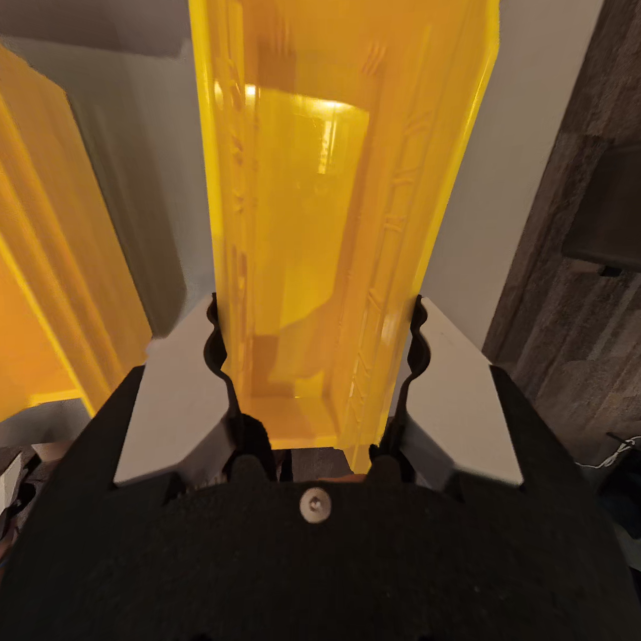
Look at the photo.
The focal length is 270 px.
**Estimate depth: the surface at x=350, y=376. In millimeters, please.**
217

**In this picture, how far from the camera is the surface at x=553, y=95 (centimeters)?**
32.0

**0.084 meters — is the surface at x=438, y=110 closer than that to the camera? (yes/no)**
No

